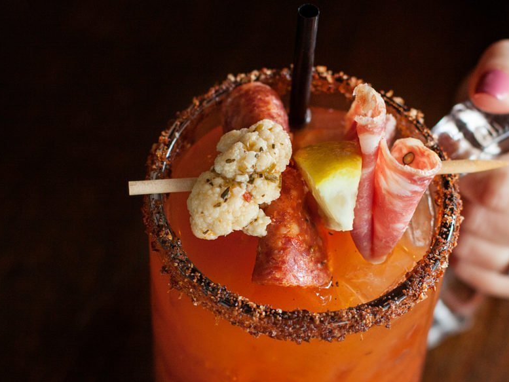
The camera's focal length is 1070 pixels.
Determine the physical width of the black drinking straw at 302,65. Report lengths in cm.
0.6

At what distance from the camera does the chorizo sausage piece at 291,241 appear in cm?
33.9

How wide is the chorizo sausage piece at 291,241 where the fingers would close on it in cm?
2.0

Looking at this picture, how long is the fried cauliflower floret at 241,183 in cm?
4.1

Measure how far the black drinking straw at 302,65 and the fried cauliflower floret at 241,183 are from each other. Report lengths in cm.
5.5

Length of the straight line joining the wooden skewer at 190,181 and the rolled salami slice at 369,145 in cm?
5.7

